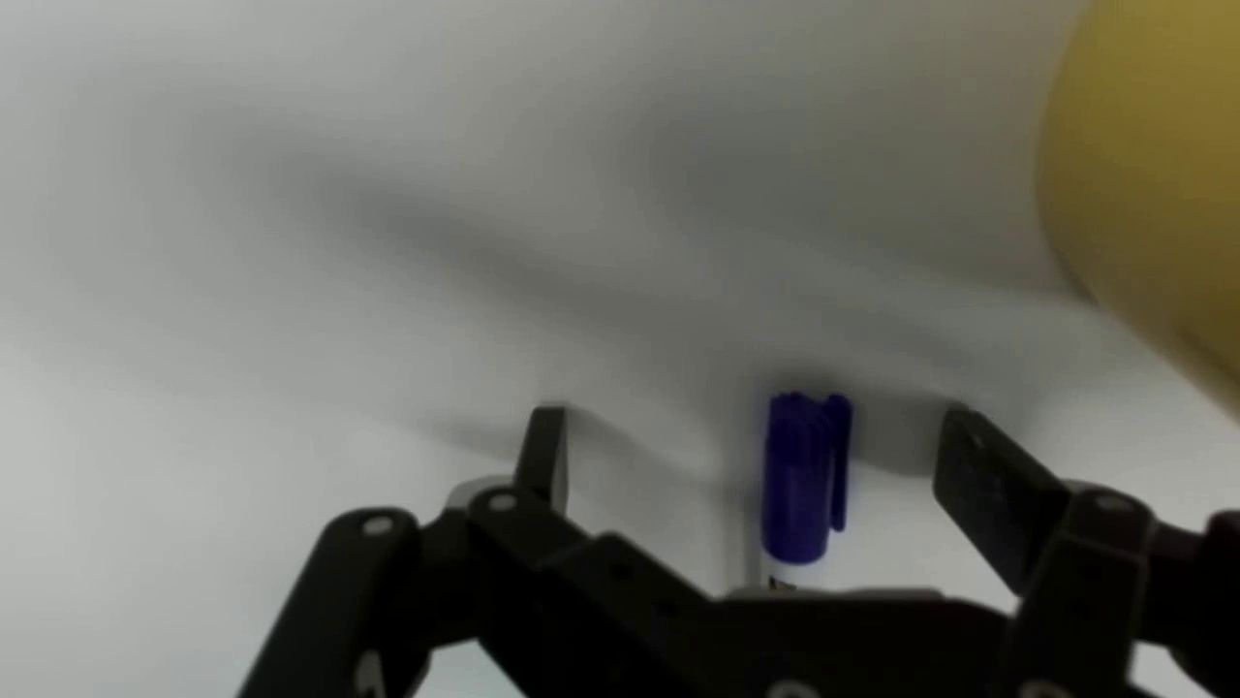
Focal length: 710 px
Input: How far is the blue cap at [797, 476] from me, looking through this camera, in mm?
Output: 154mm
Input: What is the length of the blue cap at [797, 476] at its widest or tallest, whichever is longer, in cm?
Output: 3.9cm
